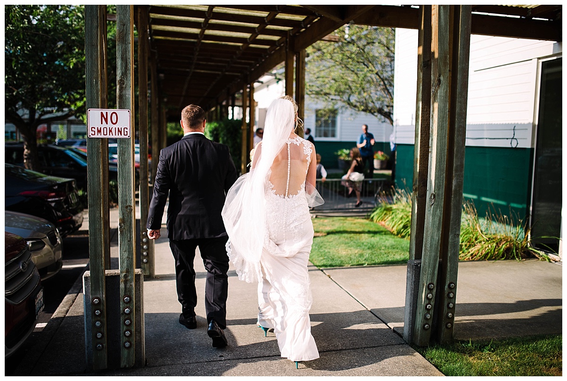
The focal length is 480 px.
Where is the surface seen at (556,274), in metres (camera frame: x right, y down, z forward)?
(3.50, 1.07, 6.09)

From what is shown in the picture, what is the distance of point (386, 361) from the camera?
11.9ft

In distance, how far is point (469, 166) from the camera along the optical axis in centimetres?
878

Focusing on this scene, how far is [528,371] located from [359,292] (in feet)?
6.80

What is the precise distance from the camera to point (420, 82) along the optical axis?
409 centimetres

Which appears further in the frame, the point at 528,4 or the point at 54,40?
the point at 54,40

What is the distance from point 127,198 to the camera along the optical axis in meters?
3.37

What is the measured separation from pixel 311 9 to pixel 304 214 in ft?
10.00

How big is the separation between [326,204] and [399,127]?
2601 mm

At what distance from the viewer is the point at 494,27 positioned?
608cm

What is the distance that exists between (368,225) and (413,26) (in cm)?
426

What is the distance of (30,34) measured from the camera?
1012 cm

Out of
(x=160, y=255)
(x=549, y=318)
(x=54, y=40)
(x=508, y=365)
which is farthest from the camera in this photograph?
(x=54, y=40)

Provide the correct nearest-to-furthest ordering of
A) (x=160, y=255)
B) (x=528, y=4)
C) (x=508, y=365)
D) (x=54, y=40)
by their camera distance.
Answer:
(x=508, y=365), (x=528, y=4), (x=160, y=255), (x=54, y=40)

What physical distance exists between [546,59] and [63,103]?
32.7ft

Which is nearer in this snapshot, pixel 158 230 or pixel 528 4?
pixel 158 230

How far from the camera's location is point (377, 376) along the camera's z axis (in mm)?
3404

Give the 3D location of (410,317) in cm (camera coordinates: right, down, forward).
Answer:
(106, 106, 396)

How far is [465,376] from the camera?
3.40 m

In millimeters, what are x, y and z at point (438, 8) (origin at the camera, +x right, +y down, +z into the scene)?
(1182, -1389, 3633)

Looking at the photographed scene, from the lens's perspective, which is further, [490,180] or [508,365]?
[490,180]

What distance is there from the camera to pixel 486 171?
8.30 meters

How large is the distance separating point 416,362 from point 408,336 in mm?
367
